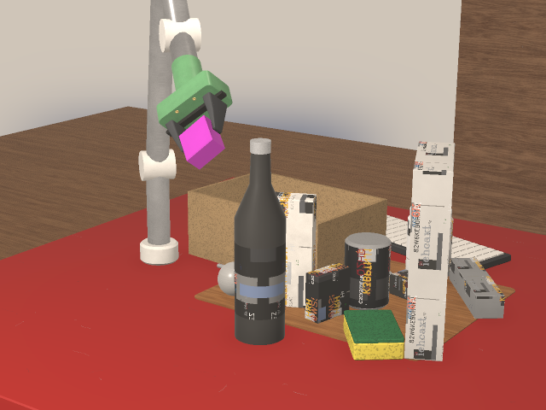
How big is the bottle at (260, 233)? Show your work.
Actual size ≈ 30.5 cm
Endpoints: (260, 138), (260, 344)
Size in pixels = 344 − 138 = 206 px
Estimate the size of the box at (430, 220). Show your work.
Actual size ≈ 32.2 cm
Endpoints: (422, 359), (435, 141)
Size in pixels = √((435 − 422)² + (359 − 141)²) = 218 px
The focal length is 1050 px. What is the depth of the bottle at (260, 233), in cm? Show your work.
Distance = focal length × actual size / size in pixels = 1050 × 30.5 / 206 = 155.5 cm
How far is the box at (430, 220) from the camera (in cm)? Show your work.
Distance = focal length × actual size / size in pixels = 1050 × 32.2 / 218 = 155.1 cm
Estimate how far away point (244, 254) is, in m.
1.524
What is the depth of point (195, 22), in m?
1.645
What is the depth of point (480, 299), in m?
1.646
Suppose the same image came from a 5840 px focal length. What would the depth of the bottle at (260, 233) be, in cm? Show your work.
Distance = focal length × actual size / size in pixels = 5840 × 30.5 / 206 = 864.7 cm
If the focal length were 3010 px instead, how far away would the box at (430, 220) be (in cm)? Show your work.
Distance = focal length × actual size / size in pixels = 3010 × 32.2 / 218 = 444.6 cm
